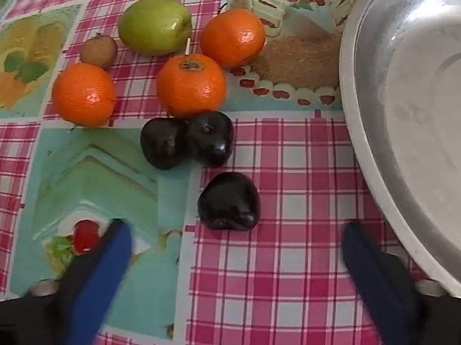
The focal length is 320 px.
Give your best guess for how wide the dark plum at column 228, row 201 is. (Unit: cm) Number only. -> 2.7
What's the z-distance of the dark plum at column 228, row 201 from the camera in cm? Number only. -> 13.6
